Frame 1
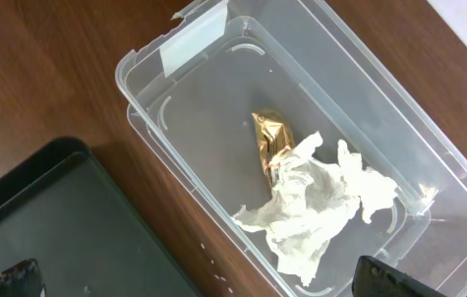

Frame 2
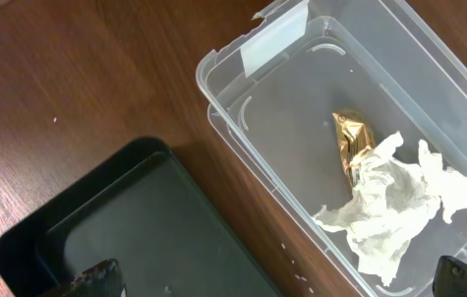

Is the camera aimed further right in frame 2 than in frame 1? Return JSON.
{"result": "no"}
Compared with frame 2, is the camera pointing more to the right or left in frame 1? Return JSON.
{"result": "right"}
